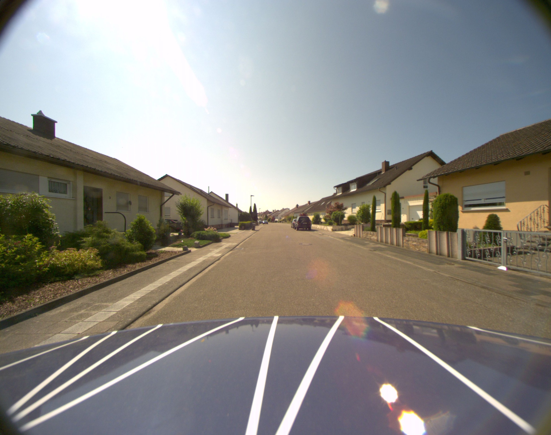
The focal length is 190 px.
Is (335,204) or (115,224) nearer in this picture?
(115,224)

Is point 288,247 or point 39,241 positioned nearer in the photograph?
point 39,241

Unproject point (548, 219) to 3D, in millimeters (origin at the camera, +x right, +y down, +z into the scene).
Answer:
(10927, -8, 7765)

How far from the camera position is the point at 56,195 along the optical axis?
8032 millimetres

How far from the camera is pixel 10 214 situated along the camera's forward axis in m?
4.64

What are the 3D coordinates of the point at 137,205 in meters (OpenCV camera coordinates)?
(-9.40, -0.96, 13.05)

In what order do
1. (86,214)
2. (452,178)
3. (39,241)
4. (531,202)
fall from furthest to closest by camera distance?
(452,178)
(86,214)
(531,202)
(39,241)

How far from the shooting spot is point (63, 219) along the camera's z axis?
315 inches

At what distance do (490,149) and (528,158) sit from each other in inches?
127

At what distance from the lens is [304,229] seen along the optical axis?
25229 mm

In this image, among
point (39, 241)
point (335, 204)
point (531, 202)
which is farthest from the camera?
point (335, 204)

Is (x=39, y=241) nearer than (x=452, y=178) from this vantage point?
Yes

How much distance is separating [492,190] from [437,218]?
3728 millimetres

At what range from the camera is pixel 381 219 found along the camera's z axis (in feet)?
73.3

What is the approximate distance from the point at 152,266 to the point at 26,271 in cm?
276

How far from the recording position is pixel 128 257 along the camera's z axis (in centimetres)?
619

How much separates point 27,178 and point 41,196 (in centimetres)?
69

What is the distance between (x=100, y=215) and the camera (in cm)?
1037

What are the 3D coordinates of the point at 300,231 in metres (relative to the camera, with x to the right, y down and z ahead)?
(2.78, 1.38, 22.90)

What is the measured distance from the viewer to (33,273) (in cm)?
406

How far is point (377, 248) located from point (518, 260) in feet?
14.6

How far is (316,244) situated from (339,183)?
22.4 metres

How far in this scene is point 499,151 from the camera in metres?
9.60
